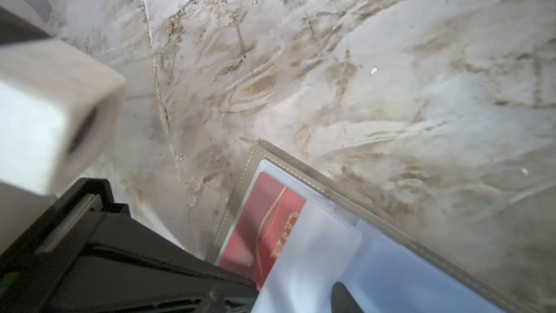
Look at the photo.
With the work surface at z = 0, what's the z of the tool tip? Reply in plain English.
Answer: The drop is 4.1 centimetres.
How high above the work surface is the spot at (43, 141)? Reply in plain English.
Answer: It's 10.8 centimetres up.
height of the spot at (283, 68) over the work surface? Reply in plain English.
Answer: It's 0.0 centimetres up.
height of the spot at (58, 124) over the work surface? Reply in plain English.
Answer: It's 10.7 centimetres up.
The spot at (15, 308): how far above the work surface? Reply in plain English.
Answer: Its height is 10.0 centimetres.
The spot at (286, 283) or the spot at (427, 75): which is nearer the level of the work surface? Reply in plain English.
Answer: It's the spot at (427, 75).
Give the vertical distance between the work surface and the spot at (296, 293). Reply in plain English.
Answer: It's 2.7 centimetres up.
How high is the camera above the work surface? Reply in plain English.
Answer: The camera is at 12.8 centimetres.
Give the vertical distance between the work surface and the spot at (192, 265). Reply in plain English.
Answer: Its height is 4.8 centimetres.
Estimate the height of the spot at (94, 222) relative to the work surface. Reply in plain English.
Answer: It's 7.5 centimetres up.
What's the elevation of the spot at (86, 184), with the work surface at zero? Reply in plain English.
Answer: It's 6.7 centimetres up.
